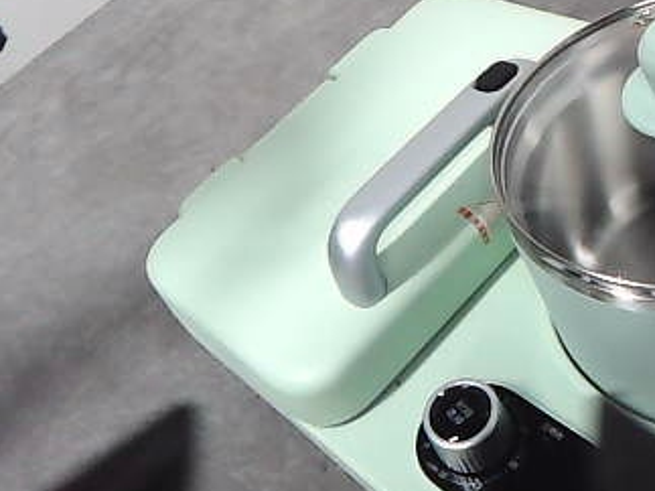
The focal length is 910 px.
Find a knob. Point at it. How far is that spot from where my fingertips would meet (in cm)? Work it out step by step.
Where the fingertips would meet: at (396, 430), depth ~ 12.3 cm
Knob: at (469, 427), depth ~ 36.5 cm
Forward = object depth - fingertip depth = 36.5 - 12.3 = 24.2 cm
Right of the fingertips ~ 3.1 cm
Down from the fingertips ~ 5.7 cm
Straight-line distance = sqrt(forward**2 + right**2 + down**2) = sqrt(24.2**2 + 3.1**2 + 5.7**2) = 25.1 cm
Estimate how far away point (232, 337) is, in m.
0.431
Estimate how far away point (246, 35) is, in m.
0.788
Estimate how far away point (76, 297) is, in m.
0.630
